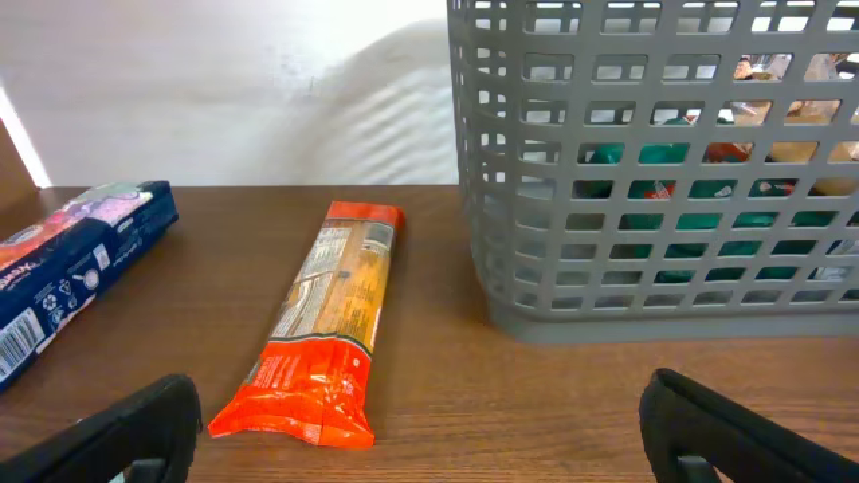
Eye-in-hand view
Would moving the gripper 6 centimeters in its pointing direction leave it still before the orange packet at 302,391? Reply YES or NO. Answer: YES
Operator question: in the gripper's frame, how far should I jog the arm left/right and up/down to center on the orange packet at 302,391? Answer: 0.077 meters left / 0.125 meters down
